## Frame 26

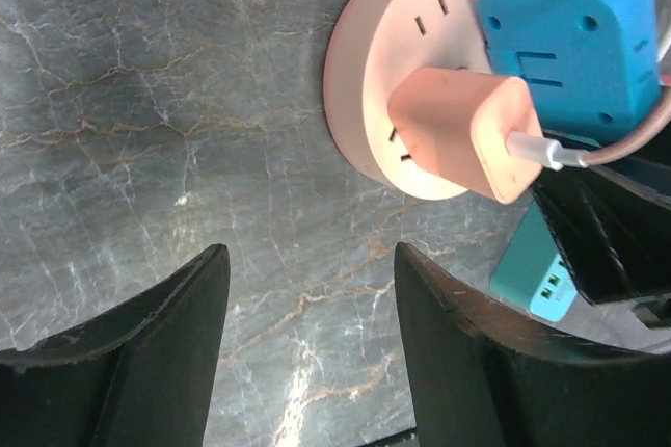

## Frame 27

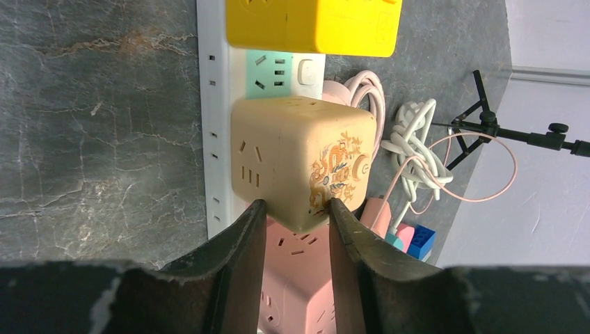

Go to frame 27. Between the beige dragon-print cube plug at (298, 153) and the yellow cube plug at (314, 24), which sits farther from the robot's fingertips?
yellow cube plug

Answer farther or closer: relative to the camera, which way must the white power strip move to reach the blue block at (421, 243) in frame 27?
farther

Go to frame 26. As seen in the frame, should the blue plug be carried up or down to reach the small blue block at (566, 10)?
up

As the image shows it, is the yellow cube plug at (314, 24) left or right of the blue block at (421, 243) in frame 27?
left

